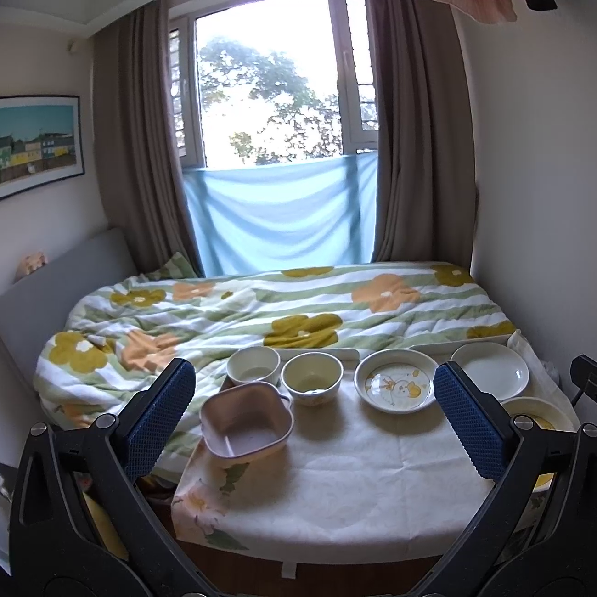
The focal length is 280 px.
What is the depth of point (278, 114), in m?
1.37
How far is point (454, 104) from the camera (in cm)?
108.2
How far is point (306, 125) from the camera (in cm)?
139.7
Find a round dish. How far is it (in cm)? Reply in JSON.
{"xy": [393, 380], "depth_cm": 50.1}
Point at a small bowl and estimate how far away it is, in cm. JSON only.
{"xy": [312, 376], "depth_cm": 51.0}
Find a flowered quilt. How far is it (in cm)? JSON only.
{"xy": [123, 332], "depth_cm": 88.7}
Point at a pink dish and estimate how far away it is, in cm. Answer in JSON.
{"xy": [248, 419], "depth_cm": 44.1}
